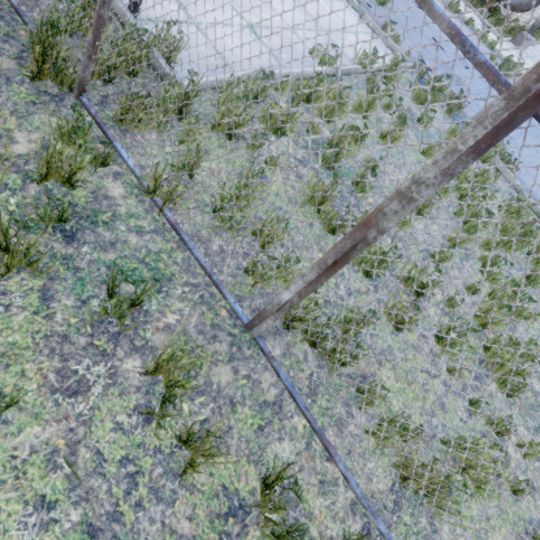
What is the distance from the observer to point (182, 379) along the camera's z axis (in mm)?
2650

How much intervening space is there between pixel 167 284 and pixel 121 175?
1.01 m

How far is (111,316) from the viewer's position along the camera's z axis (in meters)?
2.86

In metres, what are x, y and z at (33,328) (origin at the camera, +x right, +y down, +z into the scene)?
(-1.35, 0.31, 2.62)

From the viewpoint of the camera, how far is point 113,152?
3469 mm

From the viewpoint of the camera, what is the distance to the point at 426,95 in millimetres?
7197

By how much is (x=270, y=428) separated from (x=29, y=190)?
2.33 metres

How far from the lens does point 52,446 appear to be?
242 centimetres

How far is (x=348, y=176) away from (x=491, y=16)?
18489 mm

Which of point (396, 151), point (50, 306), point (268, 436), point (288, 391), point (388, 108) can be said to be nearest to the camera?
point (50, 306)

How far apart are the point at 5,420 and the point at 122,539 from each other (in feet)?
2.78

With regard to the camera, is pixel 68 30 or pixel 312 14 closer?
pixel 68 30

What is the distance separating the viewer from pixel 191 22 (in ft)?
16.3

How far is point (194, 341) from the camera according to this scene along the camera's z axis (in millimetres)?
3058

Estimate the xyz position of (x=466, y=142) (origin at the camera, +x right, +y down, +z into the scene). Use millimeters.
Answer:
(785, -511, 1540)

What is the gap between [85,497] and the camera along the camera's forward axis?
239cm

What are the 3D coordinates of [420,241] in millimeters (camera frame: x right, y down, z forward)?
(1929, -383, 5118)

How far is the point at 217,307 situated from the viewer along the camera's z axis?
3.27 metres

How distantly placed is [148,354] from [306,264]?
166 centimetres

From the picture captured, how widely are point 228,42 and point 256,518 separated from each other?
5.09m

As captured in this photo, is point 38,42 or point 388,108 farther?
point 388,108

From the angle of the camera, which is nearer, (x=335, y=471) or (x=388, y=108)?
(x=335, y=471)

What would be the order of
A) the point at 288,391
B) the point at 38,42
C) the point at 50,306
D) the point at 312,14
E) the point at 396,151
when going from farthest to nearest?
the point at 312,14 → the point at 396,151 → the point at 38,42 → the point at 288,391 → the point at 50,306
